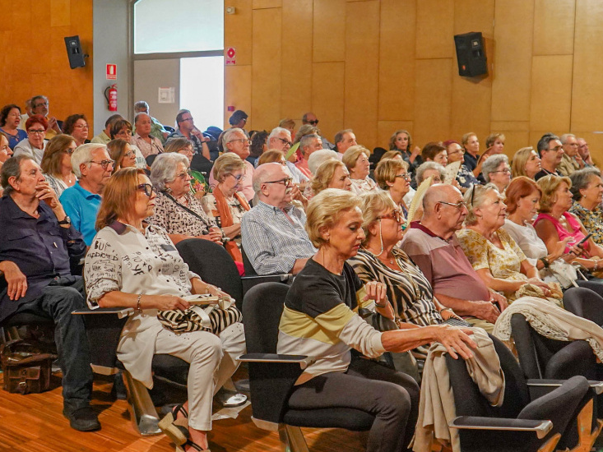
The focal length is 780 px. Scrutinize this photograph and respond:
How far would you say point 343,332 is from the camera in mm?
2408

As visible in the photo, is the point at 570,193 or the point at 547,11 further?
the point at 547,11

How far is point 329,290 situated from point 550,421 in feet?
2.45

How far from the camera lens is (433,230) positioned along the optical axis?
337 cm

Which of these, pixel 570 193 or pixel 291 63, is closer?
pixel 570 193

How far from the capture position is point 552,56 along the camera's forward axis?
377 inches

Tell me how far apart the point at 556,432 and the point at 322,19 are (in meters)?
9.39

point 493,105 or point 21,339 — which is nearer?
point 21,339

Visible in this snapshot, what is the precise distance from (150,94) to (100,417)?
9.67m

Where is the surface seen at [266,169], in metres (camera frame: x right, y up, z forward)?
(-0.18, 0.28, 3.93)

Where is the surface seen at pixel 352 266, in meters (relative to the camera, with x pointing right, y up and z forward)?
(0.18, -0.15, 2.81)

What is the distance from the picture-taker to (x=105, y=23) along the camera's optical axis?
12.1 metres

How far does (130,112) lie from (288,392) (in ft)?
35.6

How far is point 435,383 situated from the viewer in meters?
2.24

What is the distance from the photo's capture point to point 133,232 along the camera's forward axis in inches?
120

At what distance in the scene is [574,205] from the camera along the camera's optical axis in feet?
17.0

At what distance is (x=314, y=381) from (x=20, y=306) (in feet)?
5.26

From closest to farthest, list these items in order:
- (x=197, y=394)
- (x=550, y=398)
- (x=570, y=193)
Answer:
(x=550, y=398) < (x=197, y=394) < (x=570, y=193)

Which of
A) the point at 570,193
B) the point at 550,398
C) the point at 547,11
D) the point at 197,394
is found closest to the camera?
the point at 550,398

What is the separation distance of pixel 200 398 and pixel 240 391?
32.7 inches

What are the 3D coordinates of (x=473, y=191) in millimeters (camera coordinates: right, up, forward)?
(813, 162, 3709)

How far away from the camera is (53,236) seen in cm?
365

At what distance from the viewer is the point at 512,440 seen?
2.05m
